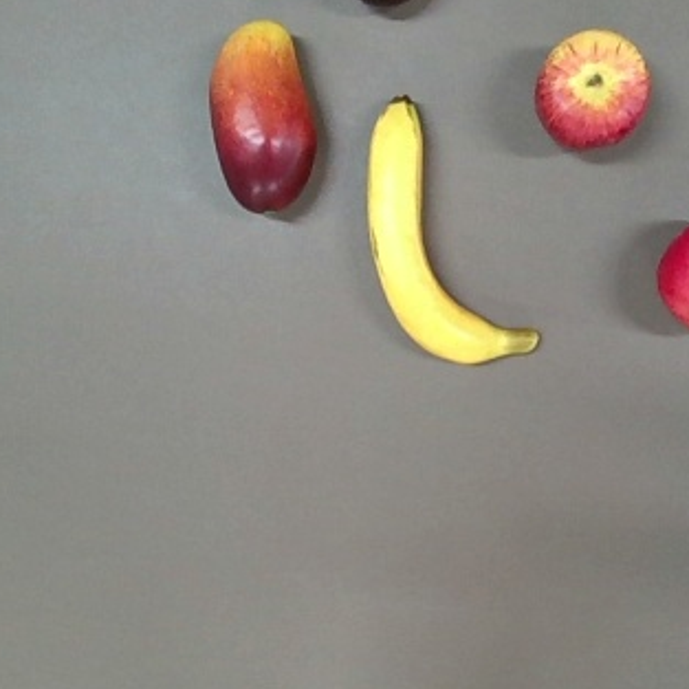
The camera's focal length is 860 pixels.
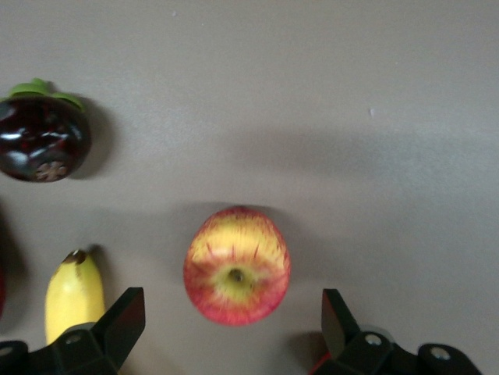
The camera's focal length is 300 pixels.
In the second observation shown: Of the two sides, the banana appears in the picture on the left.
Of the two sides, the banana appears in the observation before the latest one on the right.
